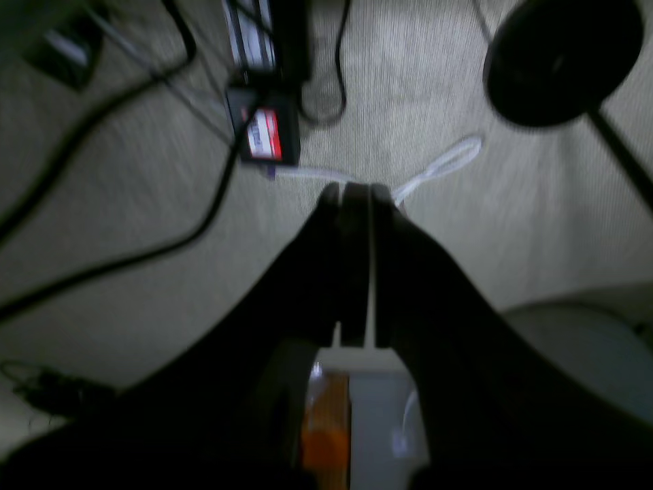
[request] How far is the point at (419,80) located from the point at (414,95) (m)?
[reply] 0.023m
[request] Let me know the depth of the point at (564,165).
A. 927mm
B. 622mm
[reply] B
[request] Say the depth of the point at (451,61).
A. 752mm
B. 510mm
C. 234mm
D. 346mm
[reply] B
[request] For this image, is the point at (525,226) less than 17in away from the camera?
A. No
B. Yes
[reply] A
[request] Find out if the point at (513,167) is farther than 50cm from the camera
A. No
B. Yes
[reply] B
